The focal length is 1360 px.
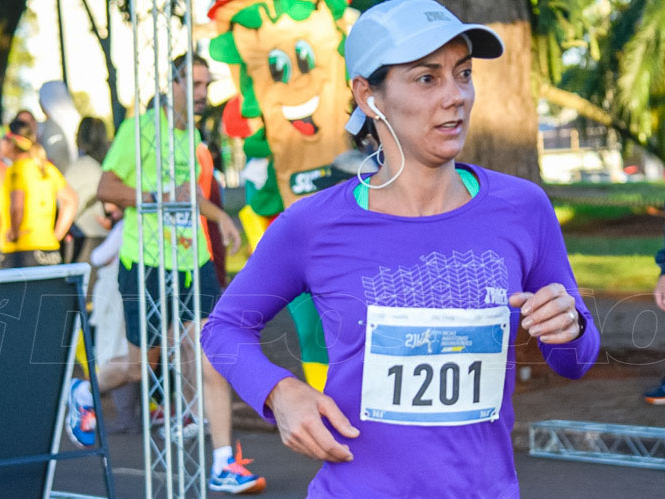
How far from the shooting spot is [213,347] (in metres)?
2.89

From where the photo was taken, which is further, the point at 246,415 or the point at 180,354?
the point at 246,415

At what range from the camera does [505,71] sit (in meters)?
10.7

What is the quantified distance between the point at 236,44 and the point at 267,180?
2.73 feet

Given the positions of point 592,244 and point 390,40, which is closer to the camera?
point 390,40

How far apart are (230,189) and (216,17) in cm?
5559

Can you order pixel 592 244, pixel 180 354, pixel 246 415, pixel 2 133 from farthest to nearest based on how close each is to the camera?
pixel 592 244 → pixel 2 133 → pixel 246 415 → pixel 180 354

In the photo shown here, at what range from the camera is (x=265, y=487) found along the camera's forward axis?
7402mm

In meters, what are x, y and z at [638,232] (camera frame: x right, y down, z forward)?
(7.18, -0.40, 32.30)

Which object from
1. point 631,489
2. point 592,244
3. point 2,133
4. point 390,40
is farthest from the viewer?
point 592,244

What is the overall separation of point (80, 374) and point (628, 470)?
4253 mm

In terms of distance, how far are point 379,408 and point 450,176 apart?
0.51 m

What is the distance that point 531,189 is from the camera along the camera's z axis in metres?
2.93

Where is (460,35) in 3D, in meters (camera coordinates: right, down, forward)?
(0.26, -0.43, 2.80)

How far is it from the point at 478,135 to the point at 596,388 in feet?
7.14

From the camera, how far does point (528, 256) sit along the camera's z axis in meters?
2.88

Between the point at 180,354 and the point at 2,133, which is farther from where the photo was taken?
the point at 2,133

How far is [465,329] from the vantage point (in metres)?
2.77

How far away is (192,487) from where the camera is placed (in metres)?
7.24

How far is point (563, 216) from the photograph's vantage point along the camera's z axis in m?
35.7

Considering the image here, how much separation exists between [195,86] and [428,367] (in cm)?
537

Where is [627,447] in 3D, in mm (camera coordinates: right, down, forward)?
(1811, 1217, 8416)

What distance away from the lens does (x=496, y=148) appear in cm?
1078
